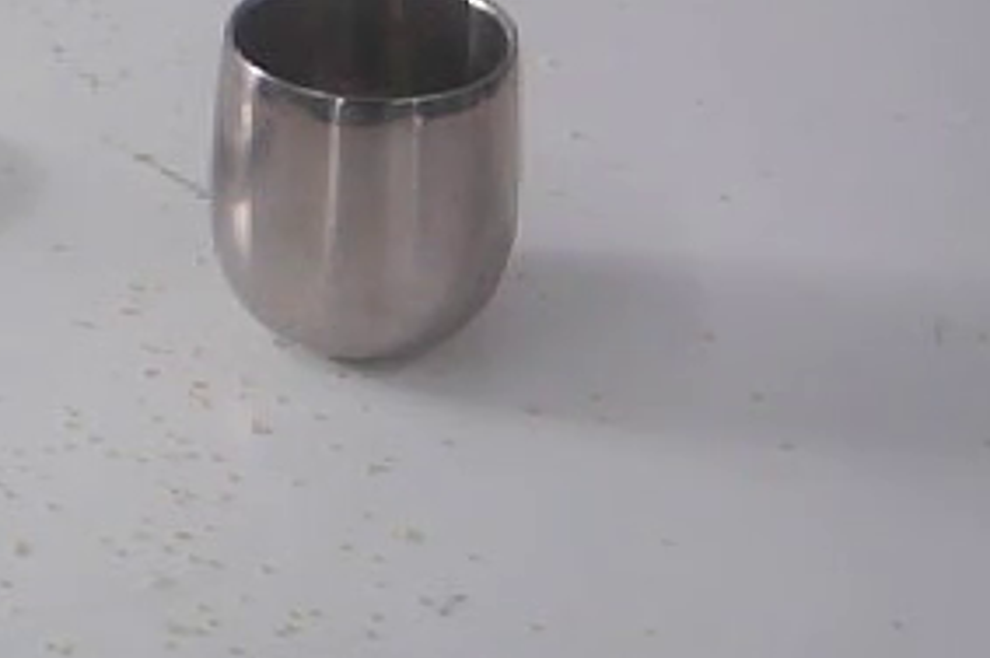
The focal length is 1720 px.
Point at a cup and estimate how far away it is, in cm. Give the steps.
Position in the image: (365, 127)
Edges: (215, 166), (515, 166)
Size in pixels = 515 - 215 = 300 px
True size ≈ 7.5 cm
Depth = focal length * true size / size in pixels = 1720 * 7.5 / 300 = 43.0 cm
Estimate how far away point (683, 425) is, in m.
0.433
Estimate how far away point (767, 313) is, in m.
0.472
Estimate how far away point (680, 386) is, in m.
0.446
